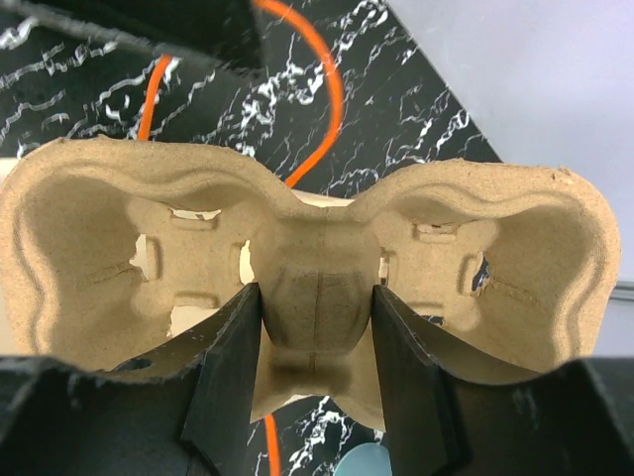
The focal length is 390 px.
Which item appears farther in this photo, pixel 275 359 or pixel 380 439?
pixel 380 439

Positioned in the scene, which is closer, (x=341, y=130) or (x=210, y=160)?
(x=210, y=160)

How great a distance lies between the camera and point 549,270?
0.479 feet

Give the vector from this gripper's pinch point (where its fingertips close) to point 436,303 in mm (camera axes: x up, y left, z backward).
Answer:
(-8, -53, -22)

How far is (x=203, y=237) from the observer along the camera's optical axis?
159 mm

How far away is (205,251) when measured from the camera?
161 millimetres

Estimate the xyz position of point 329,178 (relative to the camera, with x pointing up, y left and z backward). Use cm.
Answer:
(8.6, -1.1, -52.3)

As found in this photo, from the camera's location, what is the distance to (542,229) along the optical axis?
14.2cm

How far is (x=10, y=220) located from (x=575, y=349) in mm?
196

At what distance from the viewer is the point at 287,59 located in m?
0.501

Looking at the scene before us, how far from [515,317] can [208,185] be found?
0.130 metres

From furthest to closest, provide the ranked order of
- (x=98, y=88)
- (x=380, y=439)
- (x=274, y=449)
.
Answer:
(x=380, y=439) → (x=274, y=449) → (x=98, y=88)

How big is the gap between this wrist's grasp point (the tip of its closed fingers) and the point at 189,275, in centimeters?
5.8

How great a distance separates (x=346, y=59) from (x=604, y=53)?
0.306 m

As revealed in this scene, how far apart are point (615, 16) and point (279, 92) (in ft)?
1.233

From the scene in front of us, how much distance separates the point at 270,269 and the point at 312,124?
0.418 meters

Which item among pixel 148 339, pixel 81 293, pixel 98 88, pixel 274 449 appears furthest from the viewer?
pixel 274 449

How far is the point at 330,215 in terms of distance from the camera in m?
0.122

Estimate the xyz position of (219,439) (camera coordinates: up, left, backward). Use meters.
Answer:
(-0.043, 0.022, -0.083)

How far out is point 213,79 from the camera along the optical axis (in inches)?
18.17

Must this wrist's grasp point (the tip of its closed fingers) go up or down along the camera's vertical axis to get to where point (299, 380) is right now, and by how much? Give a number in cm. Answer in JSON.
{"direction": "down", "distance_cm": 3.1}

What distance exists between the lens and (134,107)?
16.77 inches

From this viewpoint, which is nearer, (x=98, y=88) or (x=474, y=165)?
(x=474, y=165)

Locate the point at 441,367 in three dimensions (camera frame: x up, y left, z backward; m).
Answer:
(-0.023, -0.022, -0.071)

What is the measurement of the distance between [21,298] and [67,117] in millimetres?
356

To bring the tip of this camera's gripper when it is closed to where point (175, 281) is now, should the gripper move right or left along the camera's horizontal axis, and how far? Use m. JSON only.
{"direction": "left", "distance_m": 0.061}

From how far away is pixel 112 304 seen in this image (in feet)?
0.505
